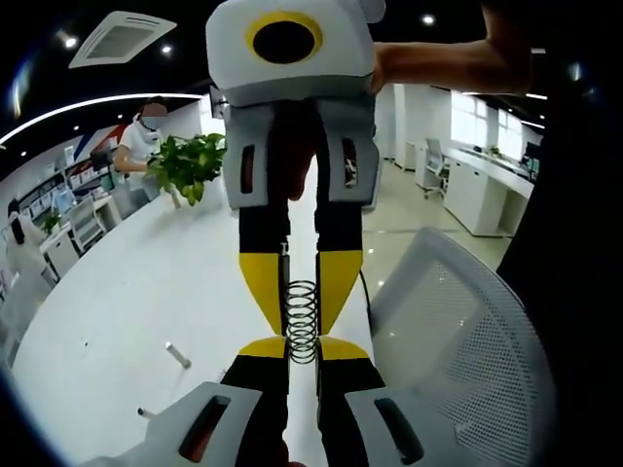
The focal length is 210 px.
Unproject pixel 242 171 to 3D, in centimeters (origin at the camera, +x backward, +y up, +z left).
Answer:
(-9.6, 3.6, 3.2)

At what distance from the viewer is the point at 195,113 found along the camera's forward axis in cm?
452.8

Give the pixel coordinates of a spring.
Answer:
(303, 306)

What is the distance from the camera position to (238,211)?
11.1cm

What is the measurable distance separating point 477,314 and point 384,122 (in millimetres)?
5549

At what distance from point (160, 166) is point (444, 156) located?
3.06 m

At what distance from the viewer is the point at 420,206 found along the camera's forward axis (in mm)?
2518

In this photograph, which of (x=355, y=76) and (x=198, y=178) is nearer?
(x=355, y=76)

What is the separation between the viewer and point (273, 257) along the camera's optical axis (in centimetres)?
9.5

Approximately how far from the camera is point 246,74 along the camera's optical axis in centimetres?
6.5

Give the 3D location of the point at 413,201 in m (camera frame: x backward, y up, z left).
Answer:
(-2.672, 0.599, -1.552)

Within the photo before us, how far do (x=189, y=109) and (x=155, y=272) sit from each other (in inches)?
256.48

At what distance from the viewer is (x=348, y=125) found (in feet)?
0.30

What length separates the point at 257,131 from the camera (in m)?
0.09

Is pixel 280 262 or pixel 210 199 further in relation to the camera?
pixel 210 199

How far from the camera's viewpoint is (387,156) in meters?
4.86

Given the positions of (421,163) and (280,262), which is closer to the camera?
(280,262)
